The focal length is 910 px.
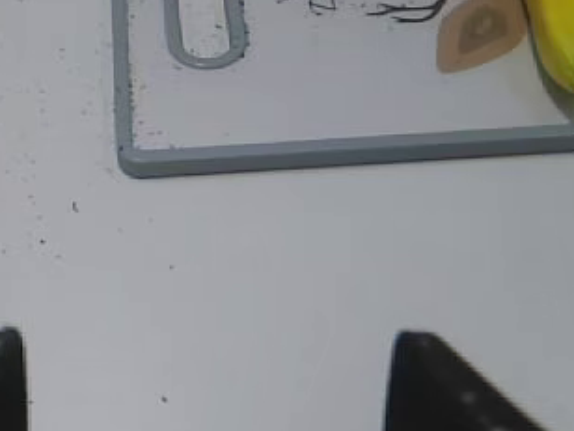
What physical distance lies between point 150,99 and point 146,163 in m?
0.04

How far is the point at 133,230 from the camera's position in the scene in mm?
391

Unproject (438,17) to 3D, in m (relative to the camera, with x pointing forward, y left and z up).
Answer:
(0.468, -0.076, 0.100)

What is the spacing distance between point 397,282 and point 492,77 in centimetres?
12.3

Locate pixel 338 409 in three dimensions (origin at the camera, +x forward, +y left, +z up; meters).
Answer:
(0.351, -0.018, -0.072)

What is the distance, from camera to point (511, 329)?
375 millimetres

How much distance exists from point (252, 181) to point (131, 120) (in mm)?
65

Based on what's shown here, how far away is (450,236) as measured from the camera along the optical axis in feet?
1.31

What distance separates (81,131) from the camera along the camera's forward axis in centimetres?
42.0

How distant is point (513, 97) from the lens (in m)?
0.44

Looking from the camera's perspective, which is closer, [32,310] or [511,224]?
[32,310]

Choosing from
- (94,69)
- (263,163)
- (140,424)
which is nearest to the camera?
(140,424)

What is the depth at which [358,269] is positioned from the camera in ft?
1.27

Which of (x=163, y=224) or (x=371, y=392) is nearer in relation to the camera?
(x=371, y=392)

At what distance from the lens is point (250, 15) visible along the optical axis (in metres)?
0.46

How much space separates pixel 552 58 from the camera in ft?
1.40

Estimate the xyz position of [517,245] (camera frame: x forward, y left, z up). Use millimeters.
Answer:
(398, -95, -12)

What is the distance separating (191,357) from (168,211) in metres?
0.07

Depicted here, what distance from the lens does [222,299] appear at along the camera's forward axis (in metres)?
0.37

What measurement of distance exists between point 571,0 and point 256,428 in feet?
0.81

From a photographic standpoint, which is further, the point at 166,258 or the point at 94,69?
the point at 94,69

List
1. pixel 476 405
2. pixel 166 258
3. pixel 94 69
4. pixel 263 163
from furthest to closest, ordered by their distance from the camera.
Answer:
pixel 94 69 > pixel 263 163 > pixel 166 258 > pixel 476 405

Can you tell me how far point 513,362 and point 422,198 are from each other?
3.19 inches
